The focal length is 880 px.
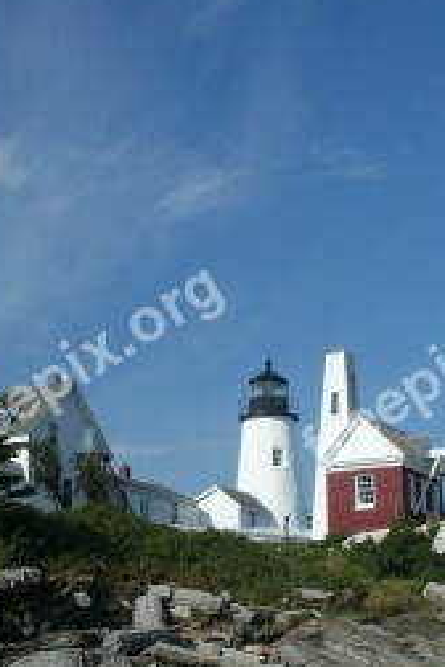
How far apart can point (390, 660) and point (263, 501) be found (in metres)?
37.5

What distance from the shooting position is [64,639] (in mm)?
19067

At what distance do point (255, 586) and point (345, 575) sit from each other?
500cm

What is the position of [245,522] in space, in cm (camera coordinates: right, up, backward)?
(138, -1181, -5378)

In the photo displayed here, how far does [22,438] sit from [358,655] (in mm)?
28159

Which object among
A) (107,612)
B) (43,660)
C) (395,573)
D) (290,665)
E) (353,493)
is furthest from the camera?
(353,493)

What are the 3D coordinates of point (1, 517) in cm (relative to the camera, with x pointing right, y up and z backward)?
(-659, -551, -2545)

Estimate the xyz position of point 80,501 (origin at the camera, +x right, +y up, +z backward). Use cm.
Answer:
(-753, -901, -4582)

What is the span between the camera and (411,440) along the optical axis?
49696 millimetres

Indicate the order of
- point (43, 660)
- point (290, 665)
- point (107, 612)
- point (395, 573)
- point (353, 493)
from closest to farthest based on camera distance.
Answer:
point (43, 660), point (290, 665), point (107, 612), point (395, 573), point (353, 493)

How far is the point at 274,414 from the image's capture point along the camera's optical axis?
58856mm

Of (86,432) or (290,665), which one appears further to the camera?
(86,432)

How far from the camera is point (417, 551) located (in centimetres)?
3350

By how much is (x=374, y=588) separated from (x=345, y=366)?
2309 cm

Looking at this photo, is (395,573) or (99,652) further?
(395,573)

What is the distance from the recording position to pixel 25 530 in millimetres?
26430

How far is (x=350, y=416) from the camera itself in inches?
1955

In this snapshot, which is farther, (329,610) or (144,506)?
(144,506)

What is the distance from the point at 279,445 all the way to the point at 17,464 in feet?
69.8

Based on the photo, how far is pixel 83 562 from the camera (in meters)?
26.2

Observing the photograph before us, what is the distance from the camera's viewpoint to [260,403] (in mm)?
59456

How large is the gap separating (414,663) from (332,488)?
2834cm

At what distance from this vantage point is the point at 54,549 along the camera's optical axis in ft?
87.3
